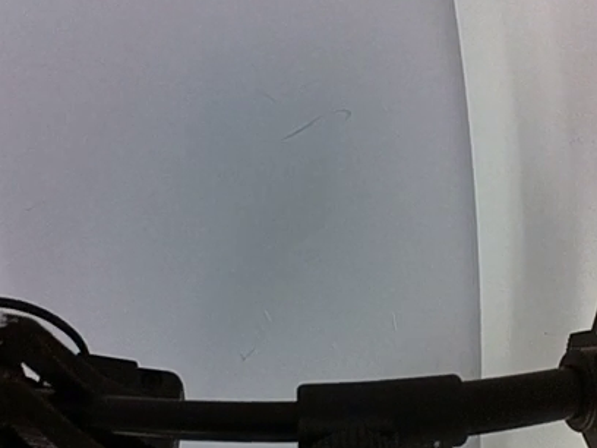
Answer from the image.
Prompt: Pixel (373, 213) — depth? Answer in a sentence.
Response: The distance between the lens and pixel (373, 213) is 0.461 meters.

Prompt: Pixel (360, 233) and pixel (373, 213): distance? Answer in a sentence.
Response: Pixel (373, 213) lies at a distance from pixel (360, 233) of about 0.023 meters.

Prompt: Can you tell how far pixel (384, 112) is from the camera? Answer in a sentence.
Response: The camera is separated from pixel (384, 112) by 0.455 meters.

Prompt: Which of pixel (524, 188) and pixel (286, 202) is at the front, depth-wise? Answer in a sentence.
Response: From the camera's viewpoint, the closer of pixel (524, 188) and pixel (286, 202) is pixel (524, 188).

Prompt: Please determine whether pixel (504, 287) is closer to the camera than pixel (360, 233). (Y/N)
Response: Y.

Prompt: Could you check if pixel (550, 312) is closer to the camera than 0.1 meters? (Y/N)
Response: N.

